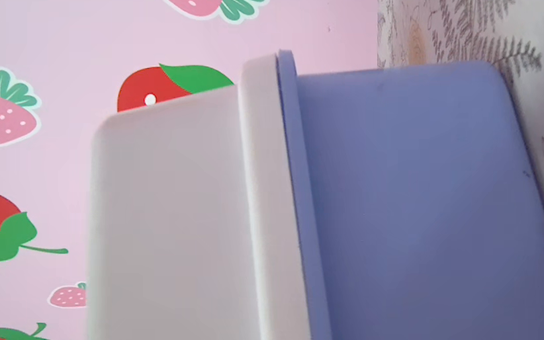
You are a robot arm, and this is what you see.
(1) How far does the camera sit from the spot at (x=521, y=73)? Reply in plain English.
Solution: It's about 12.3 centimeters away.
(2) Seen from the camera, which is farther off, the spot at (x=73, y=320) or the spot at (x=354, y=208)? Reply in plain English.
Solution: The spot at (x=73, y=320) sits farther back.
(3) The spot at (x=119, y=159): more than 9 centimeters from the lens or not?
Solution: Yep.
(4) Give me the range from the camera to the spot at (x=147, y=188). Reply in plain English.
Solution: It's roughly 13.2 centimeters from the lens.
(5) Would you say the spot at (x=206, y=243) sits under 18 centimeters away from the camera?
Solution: Yep.
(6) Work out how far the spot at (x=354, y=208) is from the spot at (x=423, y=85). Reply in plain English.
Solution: approx 4.4 centimeters
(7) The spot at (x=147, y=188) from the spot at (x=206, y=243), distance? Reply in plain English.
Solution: About 2.3 centimeters.
